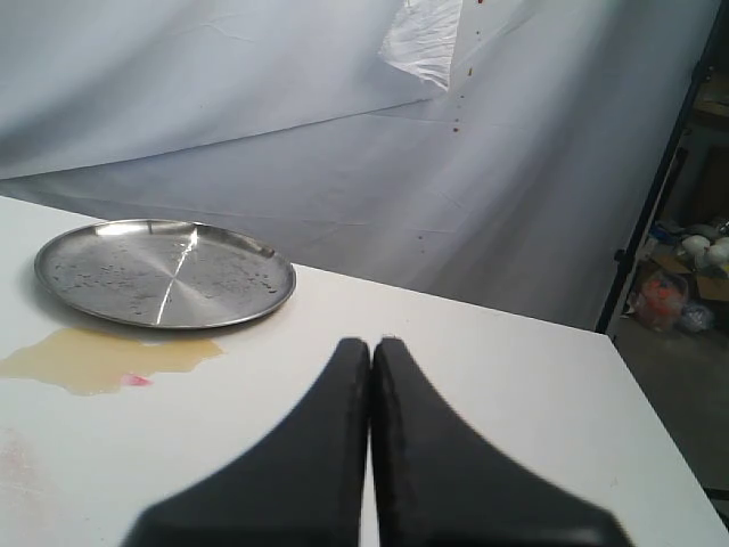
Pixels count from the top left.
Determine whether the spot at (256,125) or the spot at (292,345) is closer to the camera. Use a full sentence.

Of the spot at (256,125) and the spot at (292,345), the shallower in depth is the spot at (292,345).

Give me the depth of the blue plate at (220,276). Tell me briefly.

No blue plate in view, so I can't say.

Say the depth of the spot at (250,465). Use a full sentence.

From where the picture was taken, the spot at (250,465) is about 2.7 inches away.

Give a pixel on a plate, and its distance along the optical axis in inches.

(163,275), 24.5 inches

